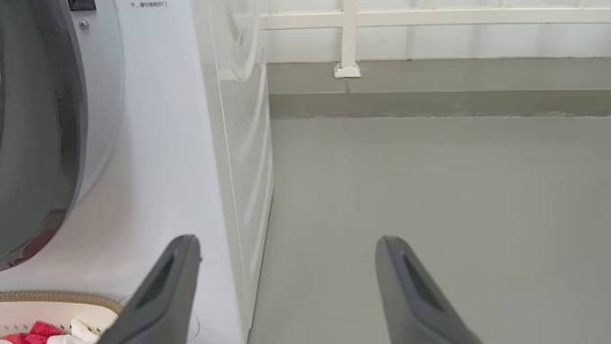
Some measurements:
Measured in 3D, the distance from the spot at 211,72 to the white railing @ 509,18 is 1095mm.
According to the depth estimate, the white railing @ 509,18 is 1255mm from the camera.
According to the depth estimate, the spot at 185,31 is 362mm from the camera.
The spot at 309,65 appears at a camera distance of 1412mm.
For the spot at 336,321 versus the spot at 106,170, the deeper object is the spot at 336,321.
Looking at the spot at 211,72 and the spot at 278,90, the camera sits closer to the spot at 211,72.
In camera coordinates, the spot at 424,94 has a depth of 1235mm.
